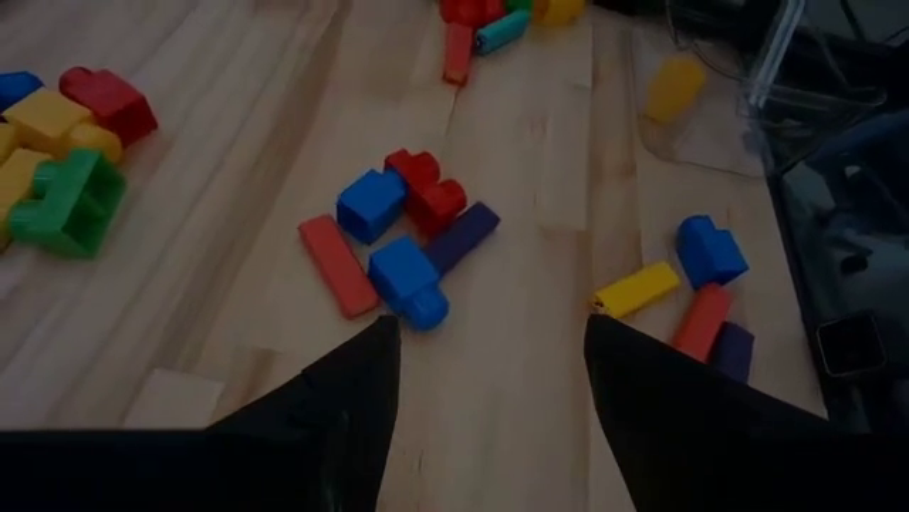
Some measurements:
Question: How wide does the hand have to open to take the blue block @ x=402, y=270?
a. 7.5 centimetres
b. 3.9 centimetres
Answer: b

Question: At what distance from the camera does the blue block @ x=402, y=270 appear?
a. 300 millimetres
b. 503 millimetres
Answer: a

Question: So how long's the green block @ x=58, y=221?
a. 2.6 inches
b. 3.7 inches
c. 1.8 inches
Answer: a

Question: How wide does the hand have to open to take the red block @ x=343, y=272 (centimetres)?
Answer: 2.4 centimetres

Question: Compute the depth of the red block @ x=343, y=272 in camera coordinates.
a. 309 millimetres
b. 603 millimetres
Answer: a

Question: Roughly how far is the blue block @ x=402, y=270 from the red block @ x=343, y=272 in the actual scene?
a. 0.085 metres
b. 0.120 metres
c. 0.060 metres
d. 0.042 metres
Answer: d

